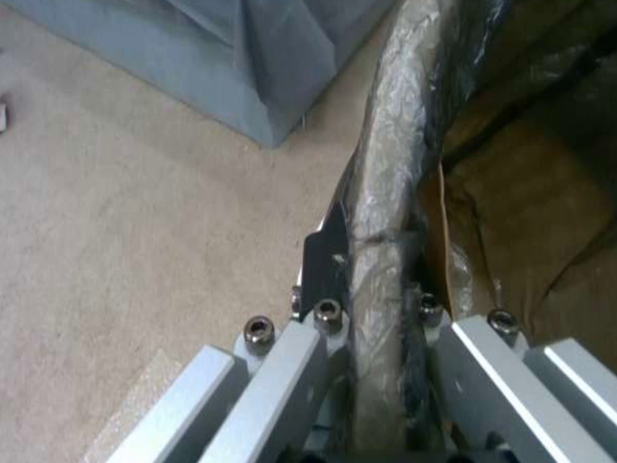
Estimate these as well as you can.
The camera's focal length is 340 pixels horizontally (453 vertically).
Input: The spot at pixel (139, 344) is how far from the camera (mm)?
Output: 501 mm
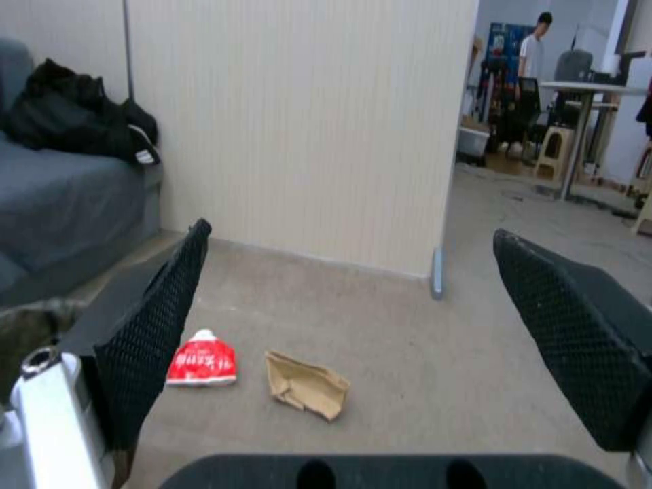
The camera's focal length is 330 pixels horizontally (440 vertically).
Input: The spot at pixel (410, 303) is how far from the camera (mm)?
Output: 1195 mm
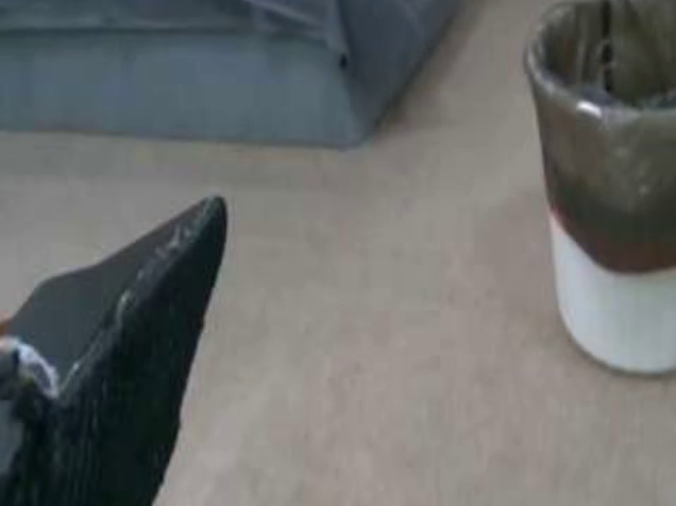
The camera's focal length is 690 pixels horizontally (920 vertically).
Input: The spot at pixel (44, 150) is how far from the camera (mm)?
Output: 1469 mm
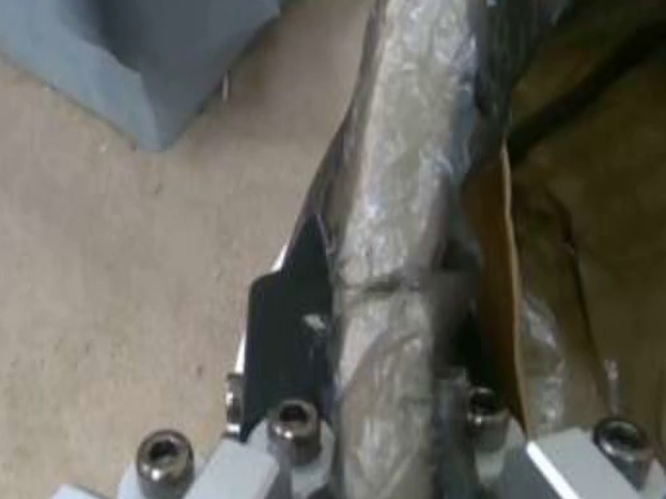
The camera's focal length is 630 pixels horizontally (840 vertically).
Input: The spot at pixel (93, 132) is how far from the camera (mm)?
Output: 600 mm
